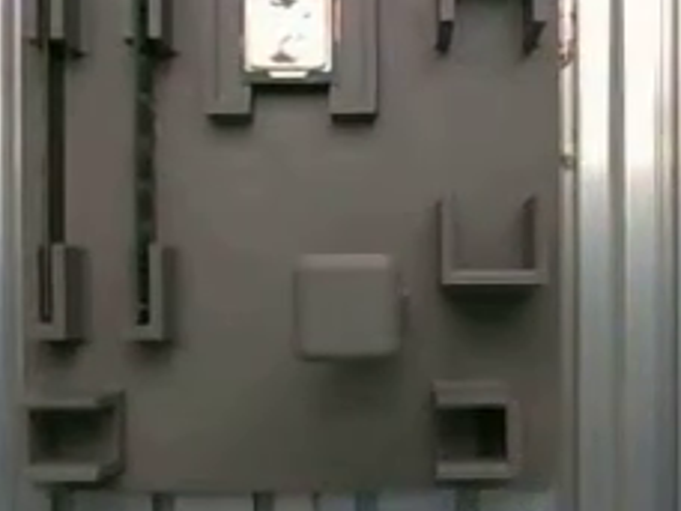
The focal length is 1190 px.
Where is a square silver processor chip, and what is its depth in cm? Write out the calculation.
Pixel: (285, 19)
Endpoints: (243, 32), (333, 32)
Apparent span = 333 - 243 = 90 px
Real span: about 3.3 cm
Distance = focal length * real span / apparent span = 1190 * 3.3 / 90 = 43.6 cm
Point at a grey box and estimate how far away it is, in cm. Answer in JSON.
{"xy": [291, 129], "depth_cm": 45.1}
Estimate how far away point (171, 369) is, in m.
0.454
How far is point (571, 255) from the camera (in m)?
0.468
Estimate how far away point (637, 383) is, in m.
0.468
